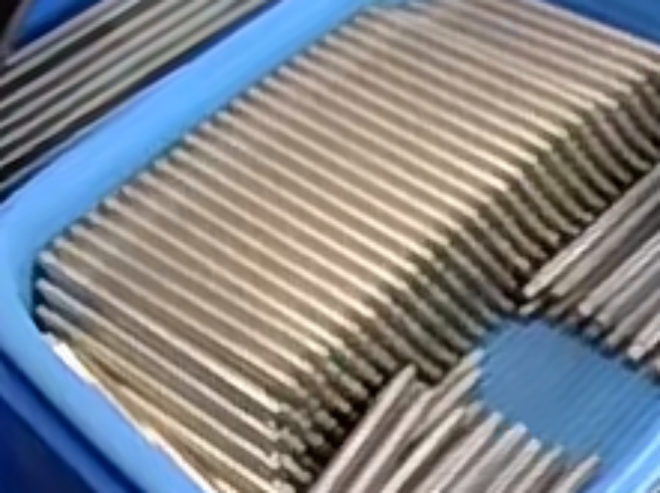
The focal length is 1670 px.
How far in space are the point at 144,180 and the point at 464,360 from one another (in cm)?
12.3

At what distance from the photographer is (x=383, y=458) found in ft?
1.695

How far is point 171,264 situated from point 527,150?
0.132m

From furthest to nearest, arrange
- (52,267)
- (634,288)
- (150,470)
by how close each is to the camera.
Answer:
(634,288), (52,267), (150,470)

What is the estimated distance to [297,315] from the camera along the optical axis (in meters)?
0.514

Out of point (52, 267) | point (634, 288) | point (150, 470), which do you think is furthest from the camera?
point (634, 288)

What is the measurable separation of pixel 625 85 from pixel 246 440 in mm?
199

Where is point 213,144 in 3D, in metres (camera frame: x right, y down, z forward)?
(-0.039, -0.034, 0.558)

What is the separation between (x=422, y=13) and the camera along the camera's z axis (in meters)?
0.618

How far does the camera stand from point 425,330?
1.807ft

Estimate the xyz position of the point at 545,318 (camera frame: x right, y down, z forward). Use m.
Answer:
(0.074, 0.025, 0.580)

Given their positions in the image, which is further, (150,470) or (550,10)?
(550,10)

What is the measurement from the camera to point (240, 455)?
49.2cm

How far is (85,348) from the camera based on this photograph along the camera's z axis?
0.508 m

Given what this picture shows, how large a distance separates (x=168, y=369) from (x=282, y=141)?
0.102m

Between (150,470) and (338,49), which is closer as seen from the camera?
(150,470)

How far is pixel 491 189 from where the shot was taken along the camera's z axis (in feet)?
1.815

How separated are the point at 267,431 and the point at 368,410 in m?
0.041

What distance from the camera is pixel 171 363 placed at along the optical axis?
0.504m

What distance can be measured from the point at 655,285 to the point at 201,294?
0.545 feet

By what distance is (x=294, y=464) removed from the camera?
0.497 meters

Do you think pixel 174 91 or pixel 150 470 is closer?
pixel 150 470

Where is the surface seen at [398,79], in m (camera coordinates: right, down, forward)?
(0.024, -0.059, 0.593)
